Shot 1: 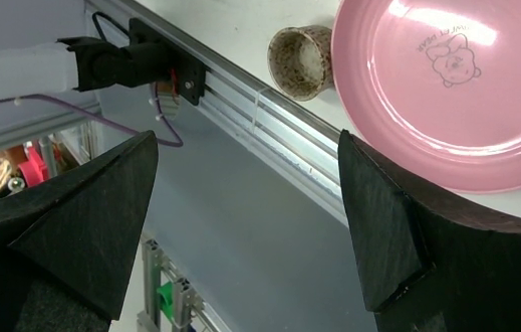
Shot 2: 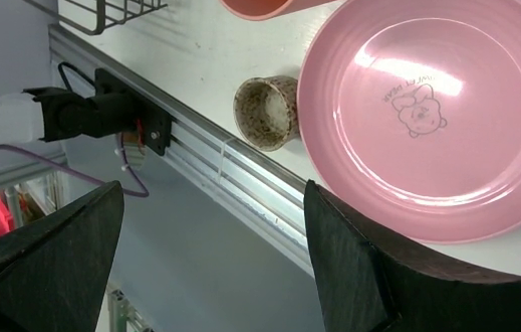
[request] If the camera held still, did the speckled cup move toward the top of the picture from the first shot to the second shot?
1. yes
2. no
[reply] 2
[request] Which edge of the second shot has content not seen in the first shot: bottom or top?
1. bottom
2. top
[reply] 2
